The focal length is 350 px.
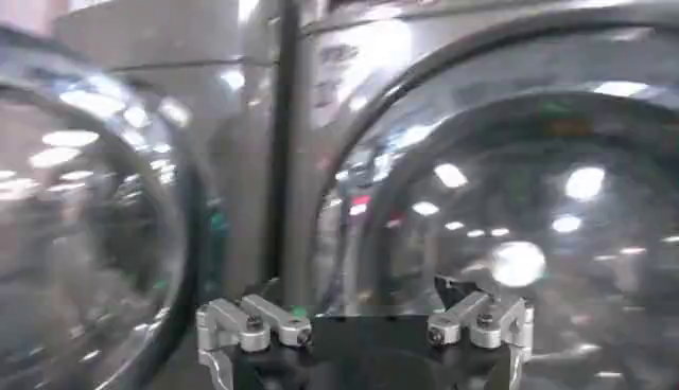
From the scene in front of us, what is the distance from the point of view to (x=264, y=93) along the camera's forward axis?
22.57 inches

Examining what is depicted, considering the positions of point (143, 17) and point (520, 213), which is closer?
point (520, 213)

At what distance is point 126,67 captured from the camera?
0.67 metres

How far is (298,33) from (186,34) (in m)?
0.22

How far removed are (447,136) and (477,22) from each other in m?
0.15

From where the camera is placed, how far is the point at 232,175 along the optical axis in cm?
59.0

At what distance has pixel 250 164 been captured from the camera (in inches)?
23.29

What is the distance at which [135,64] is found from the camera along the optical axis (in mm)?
670

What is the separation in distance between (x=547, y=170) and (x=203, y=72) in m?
0.56

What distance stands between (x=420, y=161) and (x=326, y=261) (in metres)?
0.18

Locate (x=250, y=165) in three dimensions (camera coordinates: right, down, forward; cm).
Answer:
(-15.6, -6.1, 59.1)

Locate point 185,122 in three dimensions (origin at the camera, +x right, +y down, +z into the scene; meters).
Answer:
(-0.277, -0.139, 0.612)

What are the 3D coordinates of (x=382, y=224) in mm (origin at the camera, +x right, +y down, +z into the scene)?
(51, 29, 466)

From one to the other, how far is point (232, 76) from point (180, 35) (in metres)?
0.14

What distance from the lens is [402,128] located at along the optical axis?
446 millimetres

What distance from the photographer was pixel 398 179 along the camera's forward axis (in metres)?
0.45

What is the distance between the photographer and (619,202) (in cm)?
39.6

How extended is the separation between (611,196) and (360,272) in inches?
12.18

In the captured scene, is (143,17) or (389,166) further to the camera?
(143,17)

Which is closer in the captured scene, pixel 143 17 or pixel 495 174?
pixel 495 174

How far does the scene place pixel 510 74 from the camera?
0.40m
